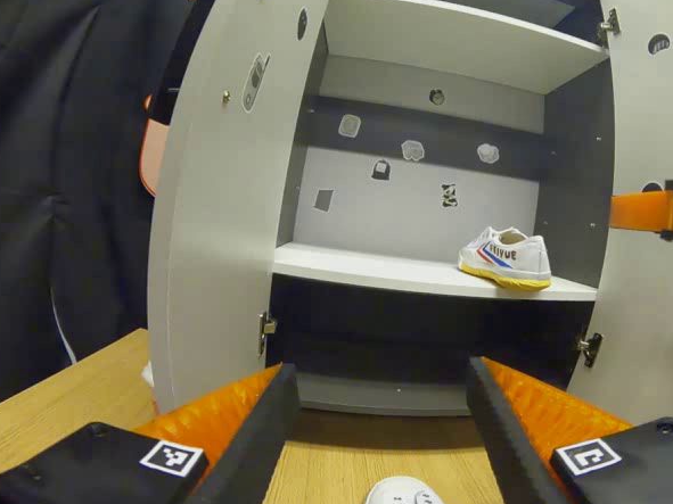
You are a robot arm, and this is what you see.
### How much depth separates the spot at pixel column 597, row 307 from the spot at pixel column 387, row 234? Tell me briefly.
Around 29.3 cm deeper.

### What's the front-to-back distance from the spot at pixel column 440, row 402 to the spot at pixel column 359, row 65, relative to the camera? Tell me briefly.
20.6 cm, approximately.

### Between the spot at pixel column 563, row 409 and the spot at pixel column 661, row 246, which is at greater depth? Answer in a sentence.
It's the spot at pixel column 661, row 246.

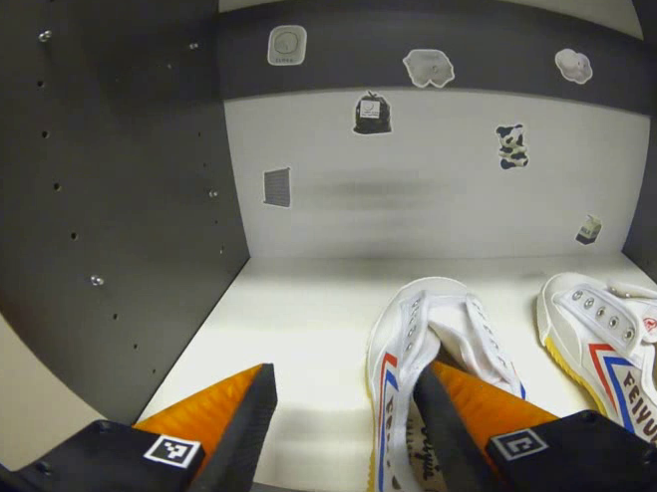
### What's the front-to-back distance from the spot at pixel column 533, row 317 to the spot at pixel column 211, row 282, relative to the camera? Tell me briefly.
5.3 cm, approximately.

### Between the spot at pixel column 548, row 401 and the spot at pixel column 237, row 15, which is at greater depth? Answer in a sentence.
It's the spot at pixel column 237, row 15.

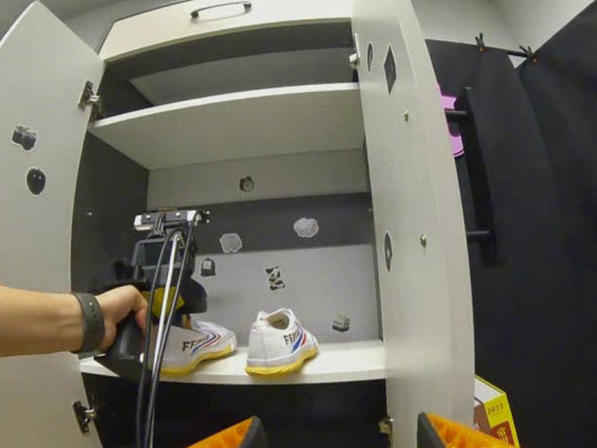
### What's the front-to-back distance from the spot at pixel column 426, row 361 to the spot at pixel column 81, row 404, relative to the camera? Tell me briefly.
20.9 cm, approximately.

### Between the spot at pixel column 188, row 126 and the spot at pixel column 577, row 75, which is at greater depth? Answer in a sentence.
It's the spot at pixel column 577, row 75.

